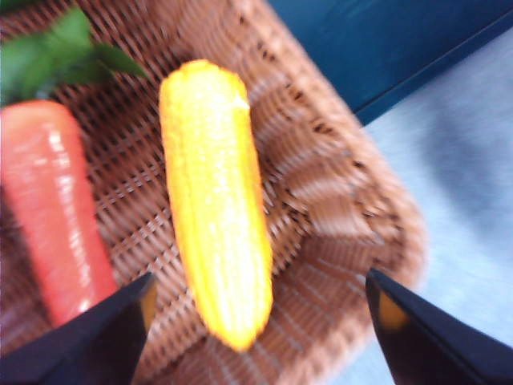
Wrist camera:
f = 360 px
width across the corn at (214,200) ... 4.3 centimeters.
